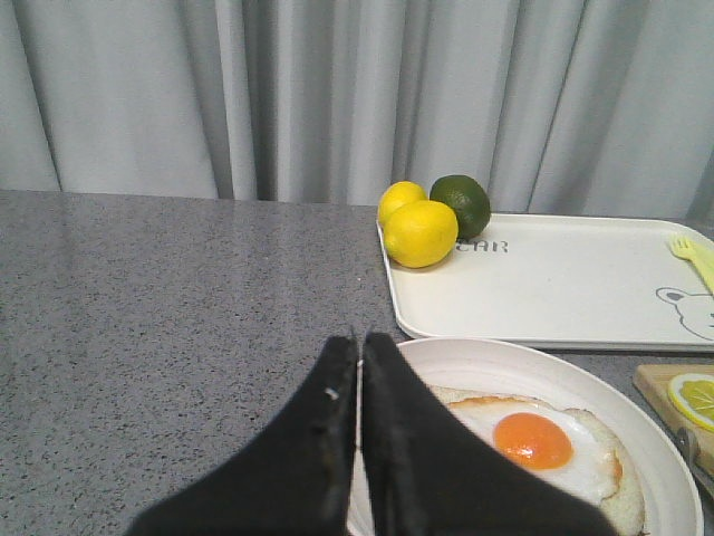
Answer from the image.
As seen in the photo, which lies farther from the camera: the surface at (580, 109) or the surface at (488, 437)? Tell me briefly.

That's the surface at (580, 109).

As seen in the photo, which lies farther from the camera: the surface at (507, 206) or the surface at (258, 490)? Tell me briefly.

That's the surface at (507, 206).

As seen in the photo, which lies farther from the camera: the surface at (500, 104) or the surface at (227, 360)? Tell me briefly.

That's the surface at (500, 104).

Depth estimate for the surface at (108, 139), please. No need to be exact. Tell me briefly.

Depth: 0.68 m.

